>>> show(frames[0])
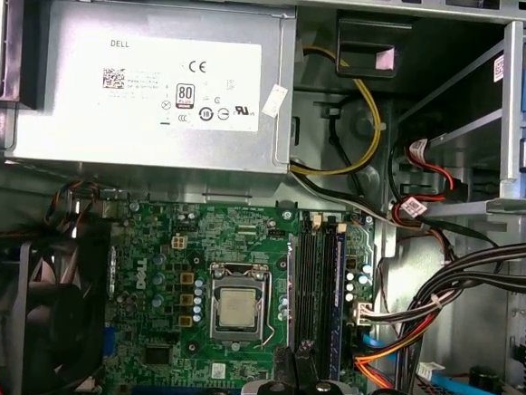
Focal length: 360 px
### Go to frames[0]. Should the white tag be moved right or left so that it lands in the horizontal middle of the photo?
Left.

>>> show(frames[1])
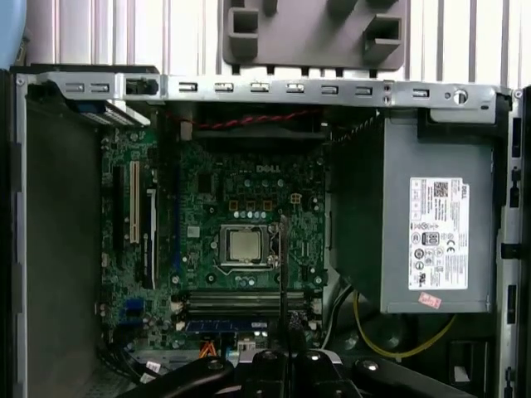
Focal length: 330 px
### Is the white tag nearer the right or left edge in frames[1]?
Left.

